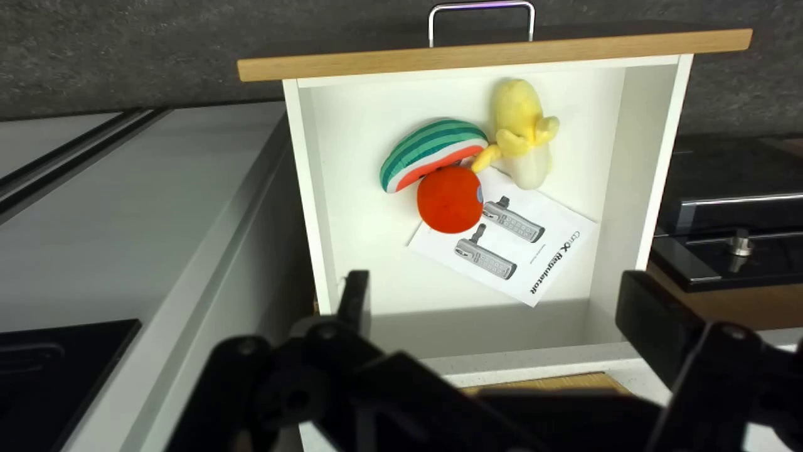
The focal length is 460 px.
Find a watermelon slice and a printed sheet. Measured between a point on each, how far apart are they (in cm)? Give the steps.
Watermelon slice: pixel (433, 150), depth: about 51.2 cm
Printed sheet: pixel (533, 251), depth: about 64.0 cm
Difference in the image plane: about 18.9 cm
Depth difference = 64.0 - 51.2 = 12.8 cm
Straight-line distance = sqrt(difference in the image plane^2 + depth difference^2) = sqrt(18.9^2 + 12.8^2) = 22.8 cm
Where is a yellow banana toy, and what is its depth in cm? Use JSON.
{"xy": [521, 119], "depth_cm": 50.5}
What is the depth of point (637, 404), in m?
0.093
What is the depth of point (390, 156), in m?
0.535
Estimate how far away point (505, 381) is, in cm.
52.5
